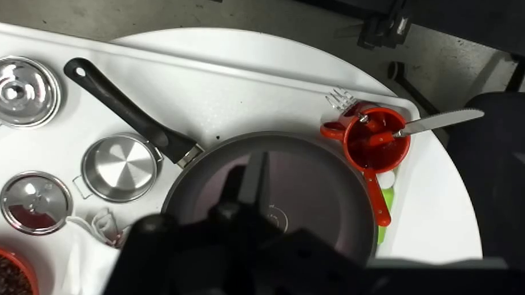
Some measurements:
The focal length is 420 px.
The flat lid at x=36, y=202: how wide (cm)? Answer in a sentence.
The estimated width of the flat lid at x=36, y=202 is 9.7 cm.
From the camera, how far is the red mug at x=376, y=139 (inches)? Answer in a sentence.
The red mug at x=376, y=139 appears at a camera distance of 22.6 in.
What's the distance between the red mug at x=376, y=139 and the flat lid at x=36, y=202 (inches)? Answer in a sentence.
Measured point to point, the red mug at x=376, y=139 and the flat lid at x=36, y=202 are 19.4 in apart.
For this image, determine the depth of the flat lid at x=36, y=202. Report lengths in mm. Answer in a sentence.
Along the camera's viewing axis, the flat lid at x=36, y=202 is 600 mm out.
